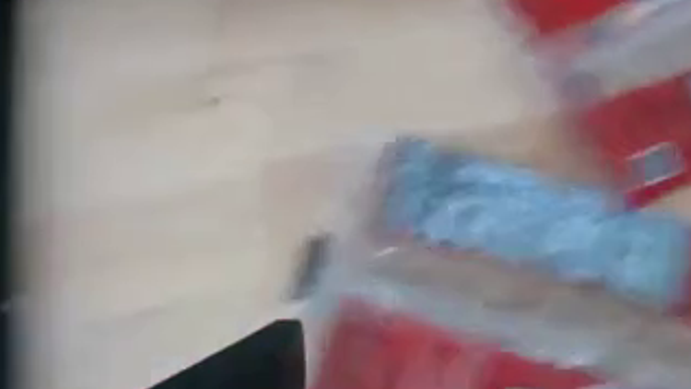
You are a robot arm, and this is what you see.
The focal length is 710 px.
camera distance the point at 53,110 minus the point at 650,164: 4.1 centimetres
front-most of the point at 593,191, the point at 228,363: the point at 228,363
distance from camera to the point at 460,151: 28.4 centimetres
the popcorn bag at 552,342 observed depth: 25.3 centimetres
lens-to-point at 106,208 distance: 28.8 centimetres
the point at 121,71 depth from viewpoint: 31.2 centimetres
